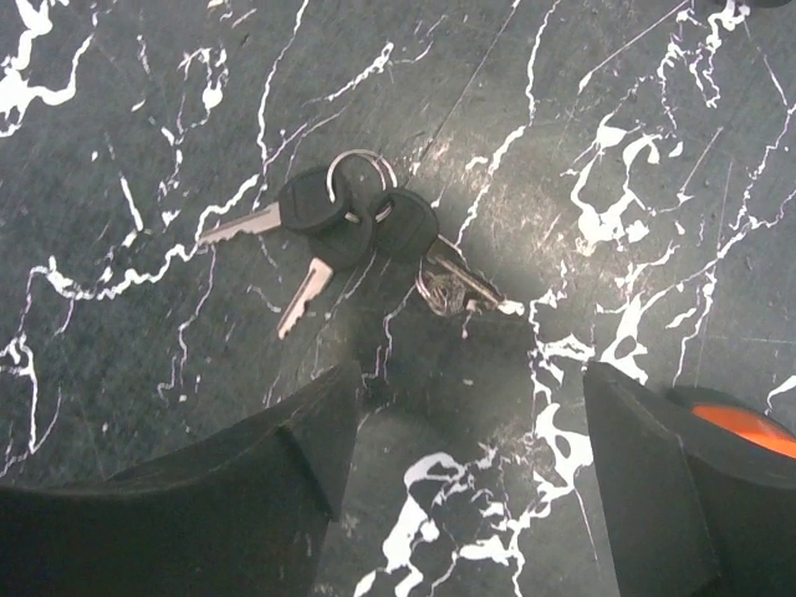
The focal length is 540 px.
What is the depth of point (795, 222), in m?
0.19
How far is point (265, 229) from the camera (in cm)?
18.1
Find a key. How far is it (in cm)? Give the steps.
Pixel: (305, 212)
Edges: (206, 243), (347, 187)
Span in the image = √((347 - 206)² + (243 - 187)²) = 152 px
Physical span ≈ 5.1 cm
Depth = focal length · physical span / span in the image = 540 · 5.1 / 152 = 18.1 cm
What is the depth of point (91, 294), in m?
0.18
